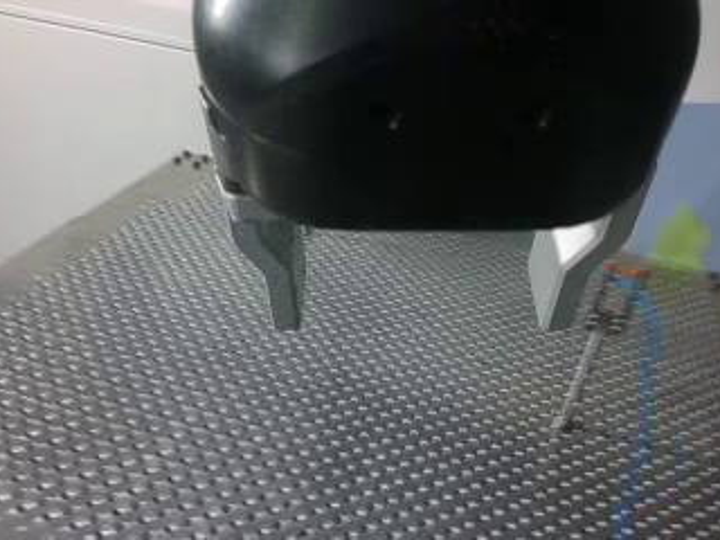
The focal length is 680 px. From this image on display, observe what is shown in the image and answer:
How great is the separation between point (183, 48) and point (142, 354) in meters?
1.005

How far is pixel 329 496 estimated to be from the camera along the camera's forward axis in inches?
20.25

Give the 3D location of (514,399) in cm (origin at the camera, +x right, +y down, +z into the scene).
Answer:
(14.6, 12.2, 64.2)

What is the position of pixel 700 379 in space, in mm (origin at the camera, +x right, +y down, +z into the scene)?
(356, 114, 710)

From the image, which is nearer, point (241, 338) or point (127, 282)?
point (241, 338)

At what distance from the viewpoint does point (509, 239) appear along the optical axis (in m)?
0.939

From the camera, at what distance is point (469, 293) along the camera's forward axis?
79.8 centimetres

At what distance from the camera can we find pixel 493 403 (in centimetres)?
63.2

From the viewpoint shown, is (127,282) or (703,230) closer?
(127,282)

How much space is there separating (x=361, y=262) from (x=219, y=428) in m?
0.328

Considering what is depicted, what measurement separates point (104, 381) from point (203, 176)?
1.491 feet

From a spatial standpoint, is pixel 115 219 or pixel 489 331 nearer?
pixel 489 331

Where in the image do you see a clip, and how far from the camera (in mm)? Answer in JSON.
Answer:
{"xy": [606, 316], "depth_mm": 561}

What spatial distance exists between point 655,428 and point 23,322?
599 mm

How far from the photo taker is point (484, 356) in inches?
27.38

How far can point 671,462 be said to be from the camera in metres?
0.596

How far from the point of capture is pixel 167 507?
1.599 feet

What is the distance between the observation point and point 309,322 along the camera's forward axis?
70.5 cm
